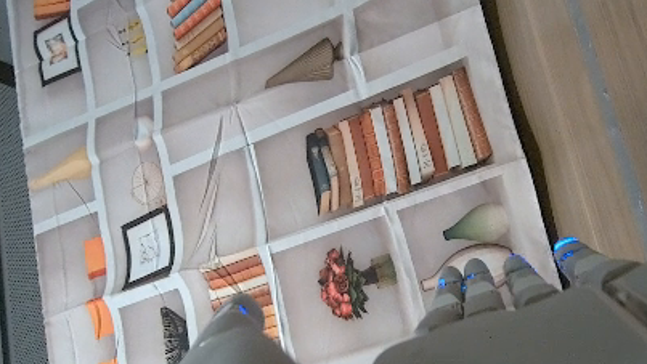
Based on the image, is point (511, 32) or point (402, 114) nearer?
point (511, 32)

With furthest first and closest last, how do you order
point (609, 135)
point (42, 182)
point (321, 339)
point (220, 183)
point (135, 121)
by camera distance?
point (42, 182) → point (135, 121) → point (220, 183) → point (321, 339) → point (609, 135)

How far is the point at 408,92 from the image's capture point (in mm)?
512

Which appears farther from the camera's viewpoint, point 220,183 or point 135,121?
point 135,121

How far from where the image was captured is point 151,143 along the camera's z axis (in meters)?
0.676

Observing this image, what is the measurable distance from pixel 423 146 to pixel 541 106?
15.8cm

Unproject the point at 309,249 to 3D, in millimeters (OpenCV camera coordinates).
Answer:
(-18, 92, 527)

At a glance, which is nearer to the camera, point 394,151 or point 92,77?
point 394,151

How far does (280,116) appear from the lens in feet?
1.930

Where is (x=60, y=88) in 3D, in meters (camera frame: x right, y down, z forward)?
(-0.478, -0.153, 0.790)

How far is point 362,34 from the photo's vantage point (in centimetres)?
56.2

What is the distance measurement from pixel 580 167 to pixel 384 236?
0.258m

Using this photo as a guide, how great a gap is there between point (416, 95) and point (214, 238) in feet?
1.212

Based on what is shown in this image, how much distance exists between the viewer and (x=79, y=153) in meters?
0.739

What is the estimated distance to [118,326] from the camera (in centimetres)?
64.2

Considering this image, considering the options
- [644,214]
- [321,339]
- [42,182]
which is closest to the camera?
[644,214]

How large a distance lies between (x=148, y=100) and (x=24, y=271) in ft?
3.225

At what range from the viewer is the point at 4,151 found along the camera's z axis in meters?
1.425

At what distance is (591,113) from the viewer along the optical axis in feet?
0.815

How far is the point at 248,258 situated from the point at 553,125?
441mm

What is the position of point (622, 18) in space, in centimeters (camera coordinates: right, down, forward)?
(17.1, -8.7, 18.6)

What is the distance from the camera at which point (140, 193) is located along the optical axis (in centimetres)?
67.1

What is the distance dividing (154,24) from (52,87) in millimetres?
238
